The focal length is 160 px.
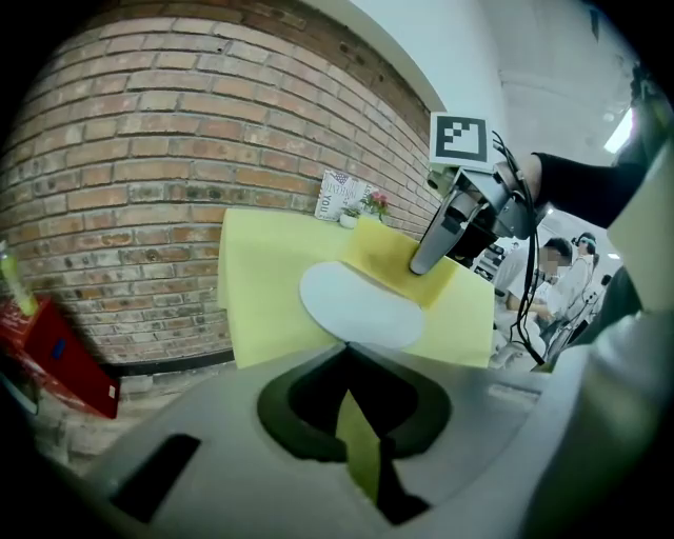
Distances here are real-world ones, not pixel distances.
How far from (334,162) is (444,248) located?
1.686ft

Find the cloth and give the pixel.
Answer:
(392, 256)

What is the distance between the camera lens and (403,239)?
19.1cm

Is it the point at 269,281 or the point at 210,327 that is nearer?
the point at 269,281

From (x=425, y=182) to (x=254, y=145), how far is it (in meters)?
0.969

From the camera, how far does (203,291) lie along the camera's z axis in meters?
0.444

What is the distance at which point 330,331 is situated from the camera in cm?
12.7

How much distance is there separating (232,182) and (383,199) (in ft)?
1.578

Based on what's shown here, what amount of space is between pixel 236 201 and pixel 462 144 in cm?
51.1

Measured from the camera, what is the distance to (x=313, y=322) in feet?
0.469

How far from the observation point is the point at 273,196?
448 millimetres

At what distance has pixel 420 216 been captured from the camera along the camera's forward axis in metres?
1.037

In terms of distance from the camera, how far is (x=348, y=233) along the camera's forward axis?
18.56 inches

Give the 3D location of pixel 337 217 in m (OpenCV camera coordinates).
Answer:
(-0.014, -0.182, 0.567)

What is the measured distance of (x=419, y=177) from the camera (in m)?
0.817

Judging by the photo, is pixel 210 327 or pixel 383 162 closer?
pixel 210 327

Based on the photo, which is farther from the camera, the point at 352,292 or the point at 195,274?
the point at 195,274

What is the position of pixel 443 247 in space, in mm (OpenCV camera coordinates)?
(109, -20, 152)
